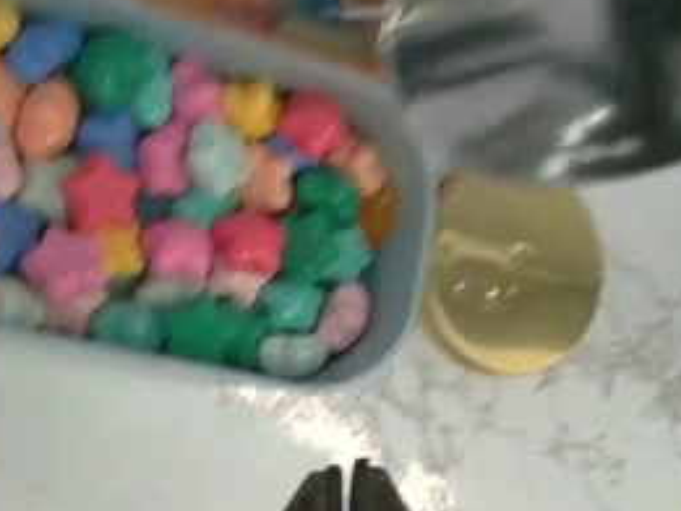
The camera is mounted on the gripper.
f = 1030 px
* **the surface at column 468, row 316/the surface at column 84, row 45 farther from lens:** The surface at column 468, row 316.
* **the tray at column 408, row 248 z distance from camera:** 0.35 meters.
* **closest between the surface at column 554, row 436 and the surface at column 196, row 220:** The surface at column 196, row 220.
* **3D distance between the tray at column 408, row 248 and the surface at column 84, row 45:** 0.12 meters.
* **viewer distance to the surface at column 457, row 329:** 0.38 meters.
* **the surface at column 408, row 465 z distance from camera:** 0.38 meters.
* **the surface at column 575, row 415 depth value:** 0.41 meters.
